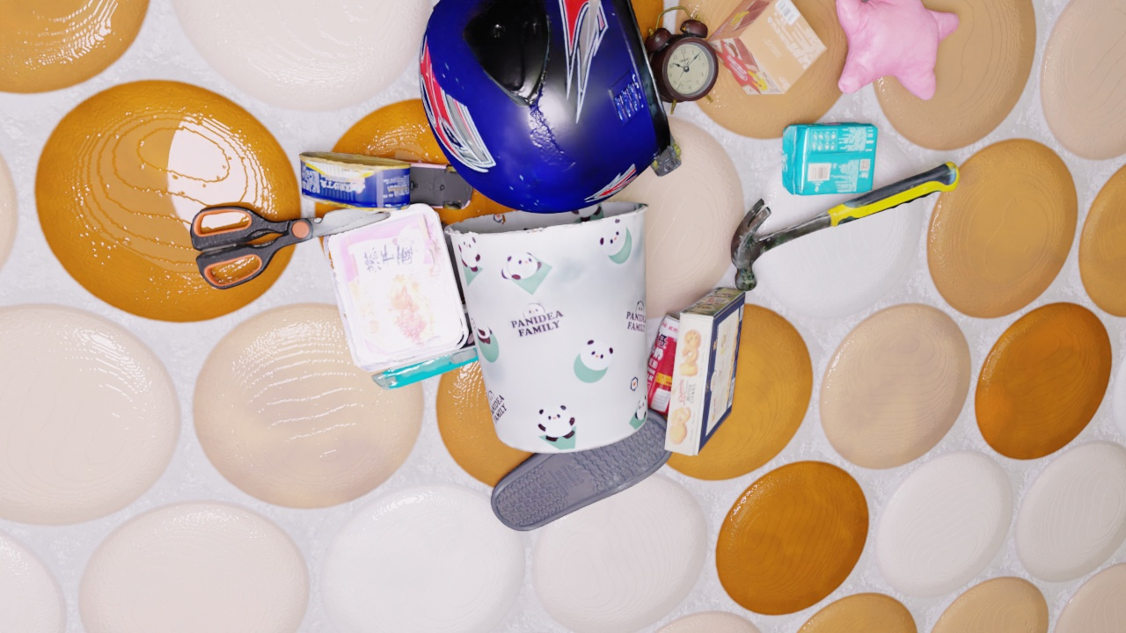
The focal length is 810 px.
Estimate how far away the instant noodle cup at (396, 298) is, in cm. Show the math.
Edge pixels: (390, 211), (430, 360)
Real span parallel to the image plane ≈ 18.0 cm
Apparent span = √((430 − 390)² + (360 − 211)²) = 154 px
Distance = focal length × real span ÷ apparent span = 810 × 18.0 ÷ 154 = 94.7 cm
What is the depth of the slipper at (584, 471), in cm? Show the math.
Edge pixels: (493, 511), (666, 434)
Real span parallel to the image plane ≈ 25.6 cm
Apparent span = √((666 − 493)² + (511 − 434)²) = 189 px
Distance = focal length × real span ÷ apparent span = 810 × 25.6 ÷ 189 = 109.7 cm
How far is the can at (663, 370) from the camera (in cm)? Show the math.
Edge pixels: (670, 314), (657, 412)
Real span parallel to the image plane ≈ 13.5 cm
Apparent span = √((670 − 657)² + (412 − 314)²) = 99 px
Distance = focal length × real span ÷ apparent span = 810 × 13.5 ÷ 99 = 110.5 cm
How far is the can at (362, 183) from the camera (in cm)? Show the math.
Edge pixels: (300, 176), (410, 185)
Real span parallel to the image plane ≈ 12.1 cm
Apparent span = √((410 − 300)² + (185 − 176)²) = 110 px
Distance = focal length × real span ÷ apparent span = 810 × 12.1 ÷ 110 = 89.1 cm
